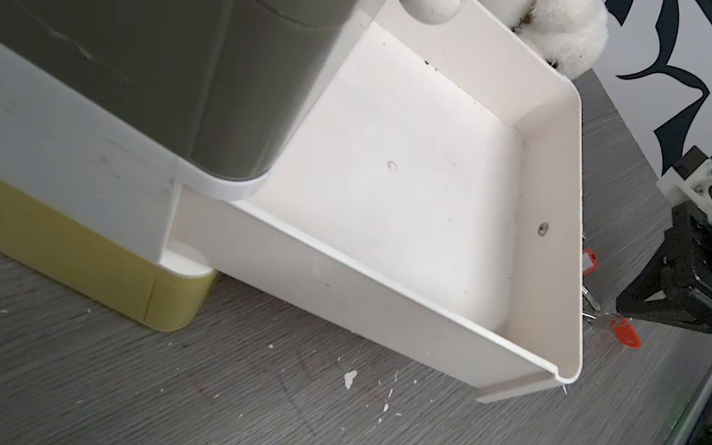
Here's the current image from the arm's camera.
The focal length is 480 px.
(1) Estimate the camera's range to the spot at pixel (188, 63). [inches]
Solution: About 4.7 in.
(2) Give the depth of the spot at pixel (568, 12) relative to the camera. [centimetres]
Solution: Close to 42.0 cm.
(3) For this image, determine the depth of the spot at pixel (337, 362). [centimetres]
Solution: 29.3 cm.
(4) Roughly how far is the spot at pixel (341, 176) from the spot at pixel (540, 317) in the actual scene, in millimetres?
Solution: About 128 mm.
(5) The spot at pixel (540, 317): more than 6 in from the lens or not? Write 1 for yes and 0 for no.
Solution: 1
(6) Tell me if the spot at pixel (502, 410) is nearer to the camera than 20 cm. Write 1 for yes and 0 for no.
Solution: 0
